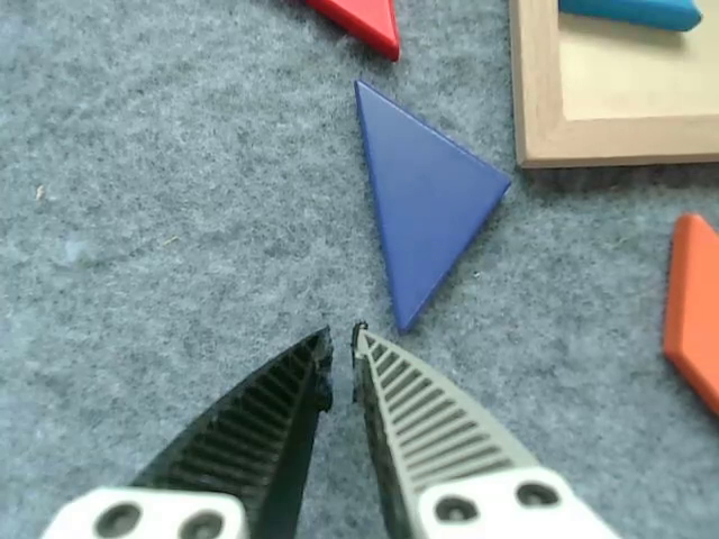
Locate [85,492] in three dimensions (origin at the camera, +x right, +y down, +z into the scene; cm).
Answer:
(-7.2, 5.8, 13.4)

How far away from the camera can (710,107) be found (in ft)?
0.428

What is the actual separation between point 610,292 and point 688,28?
7.1 centimetres

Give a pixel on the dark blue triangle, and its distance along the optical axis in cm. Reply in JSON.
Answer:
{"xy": [421, 203], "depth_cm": 12.6}

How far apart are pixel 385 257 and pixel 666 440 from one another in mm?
85

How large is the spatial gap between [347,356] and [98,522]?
7.3 cm

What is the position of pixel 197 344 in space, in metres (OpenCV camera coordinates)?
(-0.043, 0.019, 0.135)

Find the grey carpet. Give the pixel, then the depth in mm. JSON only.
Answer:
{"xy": [145, 191], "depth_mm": 138}

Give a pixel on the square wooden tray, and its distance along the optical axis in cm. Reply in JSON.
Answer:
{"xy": [537, 78], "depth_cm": 12.7}

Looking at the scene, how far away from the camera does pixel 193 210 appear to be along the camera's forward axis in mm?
137

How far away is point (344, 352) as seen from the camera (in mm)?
133

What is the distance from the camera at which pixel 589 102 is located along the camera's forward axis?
132 millimetres

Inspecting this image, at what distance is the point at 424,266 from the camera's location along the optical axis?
0.125 m

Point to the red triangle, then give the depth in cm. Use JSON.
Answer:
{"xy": [360, 18], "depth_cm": 13.0}

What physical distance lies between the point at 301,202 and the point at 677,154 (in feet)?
0.310

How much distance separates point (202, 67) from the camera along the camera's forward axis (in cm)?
14.0

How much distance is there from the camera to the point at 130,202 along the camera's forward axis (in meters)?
0.138

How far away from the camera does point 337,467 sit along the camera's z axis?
13.2 centimetres
